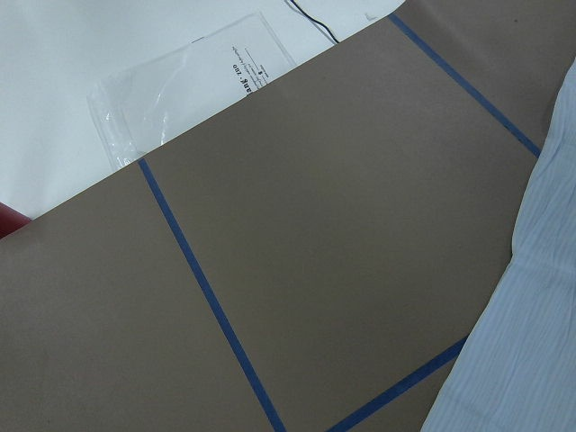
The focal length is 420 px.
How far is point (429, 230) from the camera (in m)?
0.462
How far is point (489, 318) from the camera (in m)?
0.417
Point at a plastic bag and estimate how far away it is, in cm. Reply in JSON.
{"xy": [145, 105], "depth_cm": 72.6}
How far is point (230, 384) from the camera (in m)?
0.429
